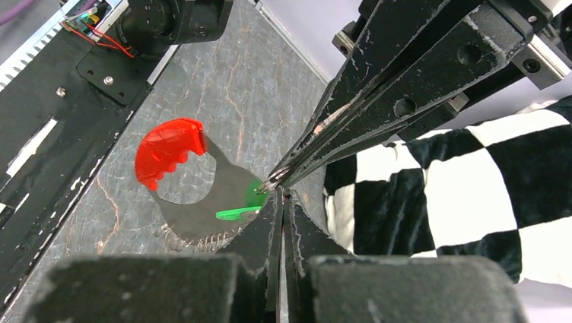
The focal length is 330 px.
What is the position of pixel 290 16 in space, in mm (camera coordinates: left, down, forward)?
(-9, -318, 715)

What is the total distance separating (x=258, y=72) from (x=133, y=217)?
1.080ft

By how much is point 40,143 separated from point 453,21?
0.393m

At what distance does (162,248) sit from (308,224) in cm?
37.2

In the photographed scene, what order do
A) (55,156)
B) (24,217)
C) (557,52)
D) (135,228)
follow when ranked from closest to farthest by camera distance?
(557,52) < (24,217) < (55,156) < (135,228)

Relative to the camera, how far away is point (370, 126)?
0.148 metres

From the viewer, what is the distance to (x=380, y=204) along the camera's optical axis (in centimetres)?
57.1

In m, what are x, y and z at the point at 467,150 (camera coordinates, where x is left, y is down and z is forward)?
(-0.342, -0.020, 0.614)

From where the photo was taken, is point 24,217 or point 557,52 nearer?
point 557,52

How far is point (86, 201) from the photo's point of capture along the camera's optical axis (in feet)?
1.210

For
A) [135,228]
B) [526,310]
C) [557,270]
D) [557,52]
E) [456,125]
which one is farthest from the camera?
[456,125]

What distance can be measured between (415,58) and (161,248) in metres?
0.388

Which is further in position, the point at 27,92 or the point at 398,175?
the point at 398,175

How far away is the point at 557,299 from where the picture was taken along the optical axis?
2.045ft

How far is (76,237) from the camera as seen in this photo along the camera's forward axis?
356 millimetres

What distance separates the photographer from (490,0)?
10.9 centimetres

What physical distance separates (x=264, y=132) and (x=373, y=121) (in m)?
0.443

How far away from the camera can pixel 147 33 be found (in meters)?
0.385

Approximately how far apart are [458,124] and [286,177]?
79.1 cm

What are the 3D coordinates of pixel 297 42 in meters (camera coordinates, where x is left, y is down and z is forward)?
(-0.028, -0.275, 0.760)

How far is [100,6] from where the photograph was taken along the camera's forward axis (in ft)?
1.353

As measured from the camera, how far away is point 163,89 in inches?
18.03

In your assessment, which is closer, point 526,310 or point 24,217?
point 24,217
